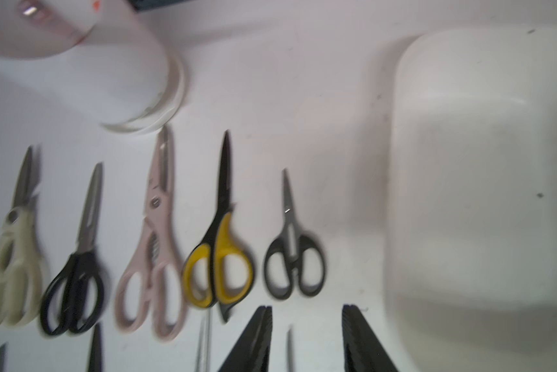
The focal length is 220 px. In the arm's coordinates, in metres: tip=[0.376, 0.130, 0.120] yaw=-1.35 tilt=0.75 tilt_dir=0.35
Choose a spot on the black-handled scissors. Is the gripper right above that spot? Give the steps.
Black-handled scissors: at (80, 271)
Where the gripper would land: (316, 287)
Offset right in the image ≈ -0.238 m
Offset up in the image ≈ 0.009 m
Image right, in the arm's axes = (cos(yaw), sin(yaw)) = (cos(-1.35), sin(-1.35)) = (0.219, -0.976)
Image up, in the arm's axes = (-sin(yaw), cos(yaw)) = (0.976, 0.219)
Move = offset right × image right + offset up × image up = -0.238 × (0.219, -0.976) + 0.009 × (0.976, 0.219) = (-0.043, 0.234) m
Target = tip + move = (0.376, 0.130) + (-0.043, 0.234) = (0.333, 0.364) m
Length of the move = √((-0.043)² + 0.234²) = 0.238 m
Lined up (within 0.02 m)? 0.238 ≥ 0.02, so no
